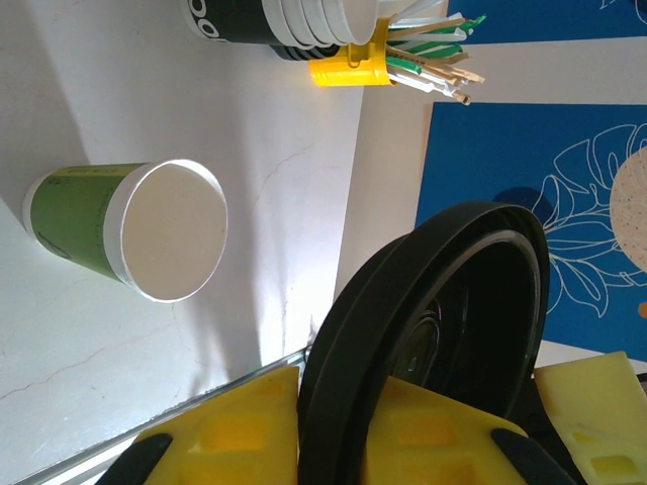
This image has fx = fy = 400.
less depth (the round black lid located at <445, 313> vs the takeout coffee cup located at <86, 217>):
round black lid
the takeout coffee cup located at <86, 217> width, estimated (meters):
0.068
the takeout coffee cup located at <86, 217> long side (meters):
0.129
